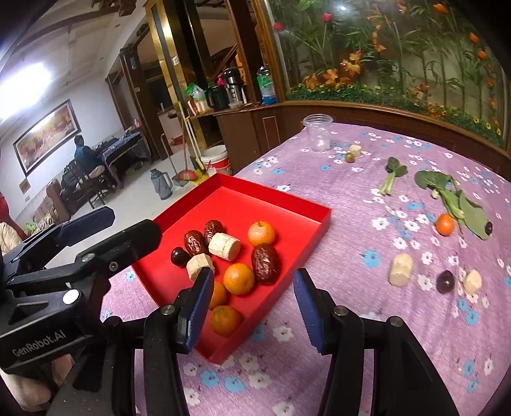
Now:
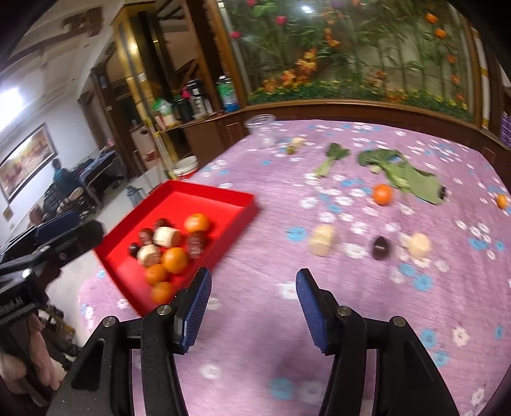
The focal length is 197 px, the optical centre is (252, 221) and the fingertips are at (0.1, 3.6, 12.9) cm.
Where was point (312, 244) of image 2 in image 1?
[392, 274]
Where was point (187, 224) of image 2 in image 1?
[250, 234]
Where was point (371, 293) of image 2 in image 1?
[436, 327]
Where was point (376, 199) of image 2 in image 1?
[439, 228]
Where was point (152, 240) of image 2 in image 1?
[204, 248]
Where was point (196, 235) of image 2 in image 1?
[264, 250]
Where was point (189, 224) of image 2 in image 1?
[252, 234]
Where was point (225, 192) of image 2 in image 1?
[293, 199]
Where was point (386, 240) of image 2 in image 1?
[452, 275]
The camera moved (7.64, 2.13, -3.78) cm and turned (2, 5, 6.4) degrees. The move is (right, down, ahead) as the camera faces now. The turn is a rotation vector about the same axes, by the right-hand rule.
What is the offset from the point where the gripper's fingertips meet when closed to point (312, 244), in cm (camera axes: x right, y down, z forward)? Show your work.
Match in image 1: (392, 274)
Lens distortion: too large to triangulate
Depth ≈ 21.9 cm
Right of the camera ≈ 7.0 cm
Down from the camera ≈ 2.8 cm
Offset = (right, down, depth) - fingertips = (7.0, 2.8, 21.9) - (0.1, 3.6, 12.9) = (6.9, -0.8, 9.0) cm
Is that point where the fingertips would close? no
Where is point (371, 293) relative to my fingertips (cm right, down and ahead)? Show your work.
Match in image 1: (436, 327)
Lens distortion: too large to triangulate
Depth ≈ 16.8 cm
Right of the camera ≈ 12.5 cm
Down from the camera ≈ 7.6 cm
Offset = (right, down, depth) - fingertips = (12.5, 7.6, 16.8) - (0.1, 3.6, 12.9) = (12.4, 4.0, 3.9) cm
Is that point where the fingertips would close? no
